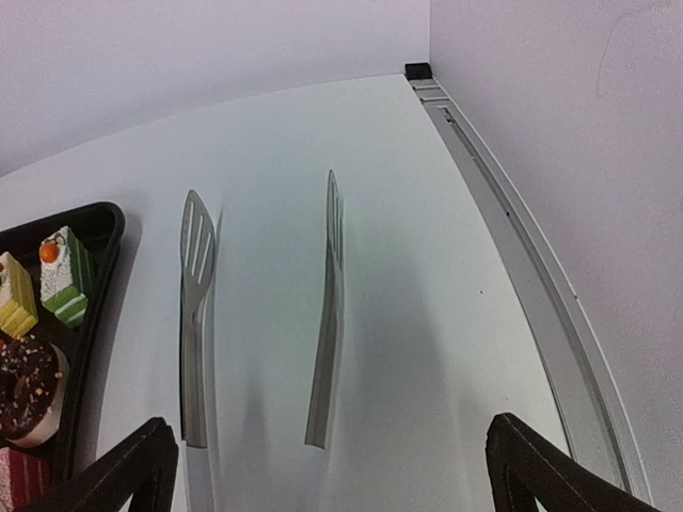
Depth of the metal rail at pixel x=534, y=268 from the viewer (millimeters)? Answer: 203 millimeters
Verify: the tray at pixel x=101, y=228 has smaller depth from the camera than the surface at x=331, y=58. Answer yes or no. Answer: Yes
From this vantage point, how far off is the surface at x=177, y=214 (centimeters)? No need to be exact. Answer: 26 centimeters
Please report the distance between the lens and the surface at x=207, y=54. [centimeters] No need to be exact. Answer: 34 centimeters
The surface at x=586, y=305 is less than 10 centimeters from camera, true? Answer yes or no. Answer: No
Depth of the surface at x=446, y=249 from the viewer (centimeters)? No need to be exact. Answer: 21 centimeters
